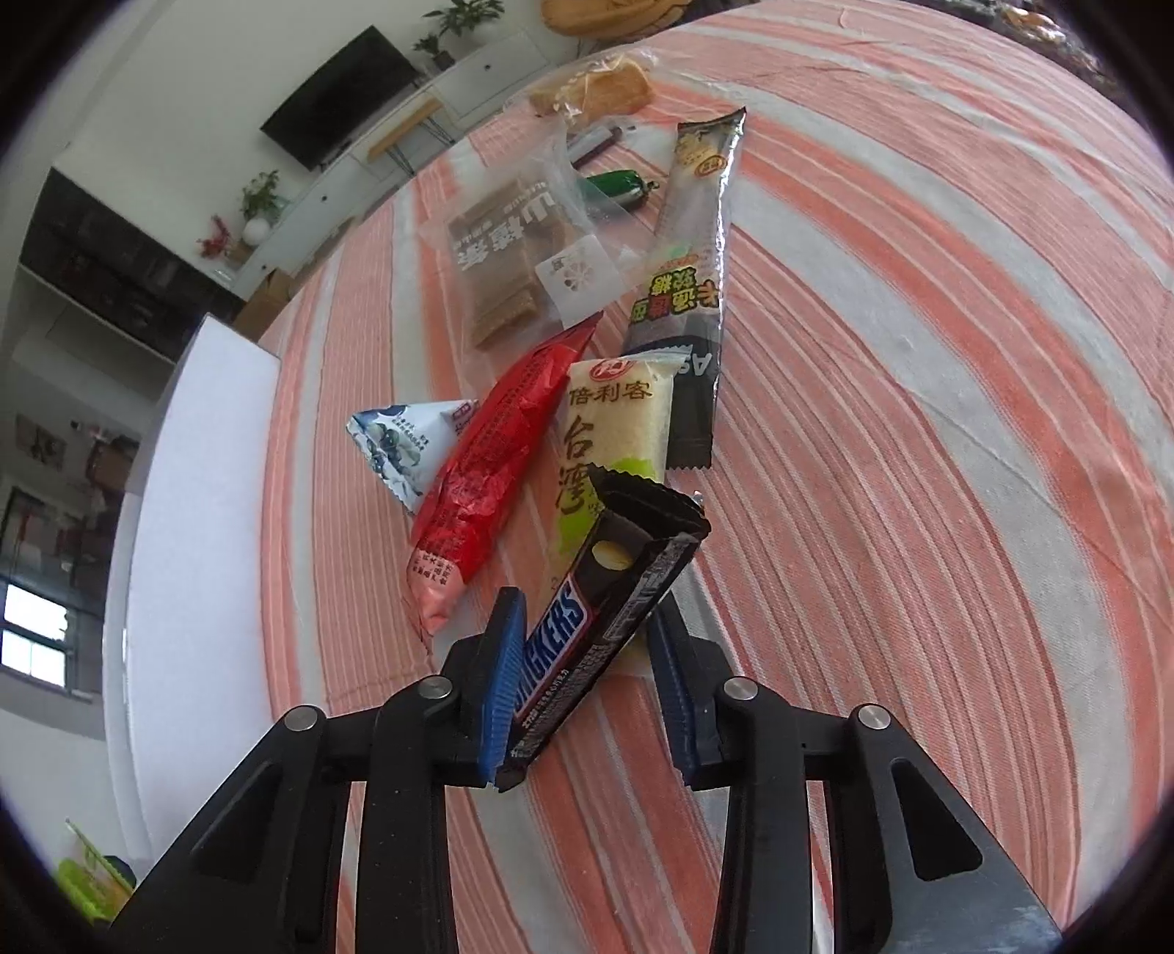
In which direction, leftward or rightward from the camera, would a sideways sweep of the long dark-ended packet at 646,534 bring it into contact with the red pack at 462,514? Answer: Leftward
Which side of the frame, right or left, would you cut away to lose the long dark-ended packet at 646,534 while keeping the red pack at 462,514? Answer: Right
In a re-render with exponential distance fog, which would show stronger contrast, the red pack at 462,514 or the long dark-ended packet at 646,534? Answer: The long dark-ended packet
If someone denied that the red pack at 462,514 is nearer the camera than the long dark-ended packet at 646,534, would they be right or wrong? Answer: Right
